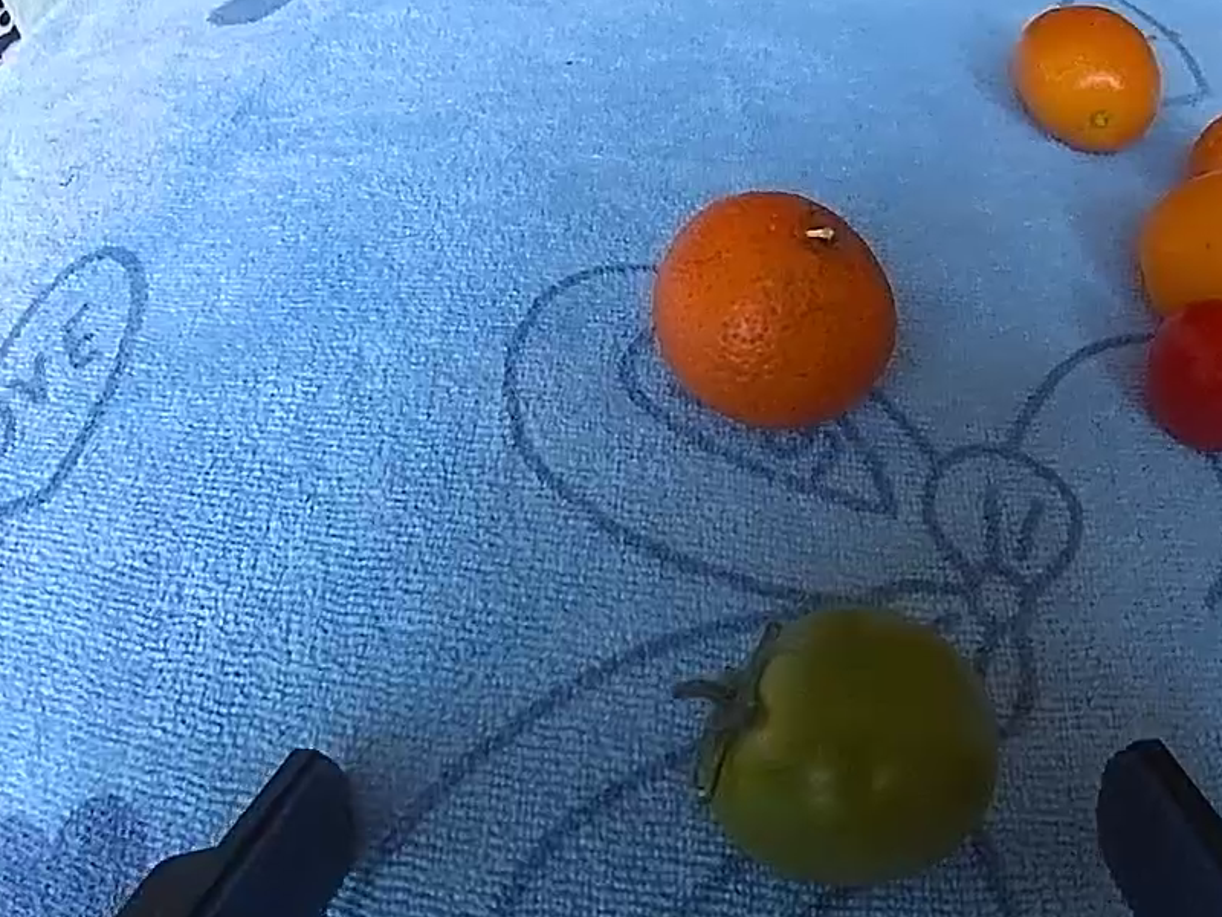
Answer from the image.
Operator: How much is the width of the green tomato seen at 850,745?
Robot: Around 34 millimetres
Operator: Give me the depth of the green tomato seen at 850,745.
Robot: Around 96 millimetres
